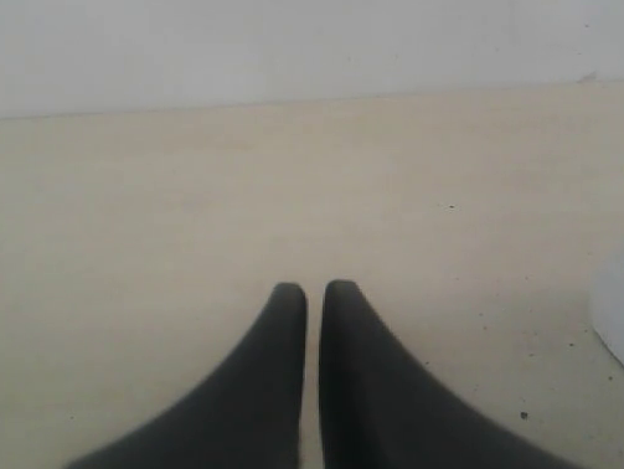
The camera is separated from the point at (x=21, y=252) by 46.9cm.
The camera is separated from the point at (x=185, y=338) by 39.1cm.
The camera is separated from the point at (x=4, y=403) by 35.9cm.
